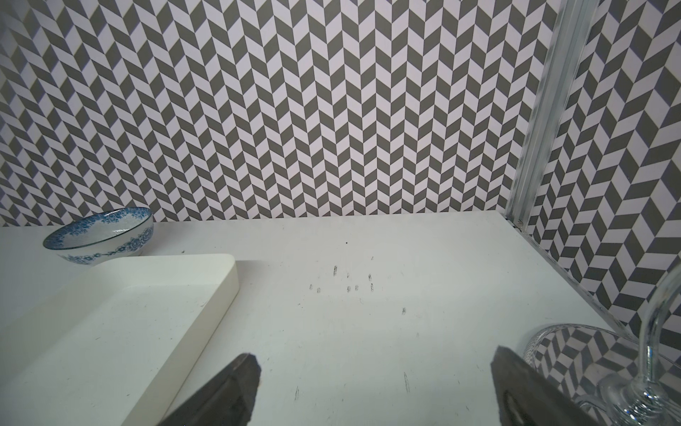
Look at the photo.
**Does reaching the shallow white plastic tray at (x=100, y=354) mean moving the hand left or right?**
Easy: left.

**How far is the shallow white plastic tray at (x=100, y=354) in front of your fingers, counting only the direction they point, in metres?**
About 0.10 metres, forward only.

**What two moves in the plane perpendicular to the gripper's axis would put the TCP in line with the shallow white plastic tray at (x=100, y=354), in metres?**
Shift 0.28 metres left and 0.14 metres down.

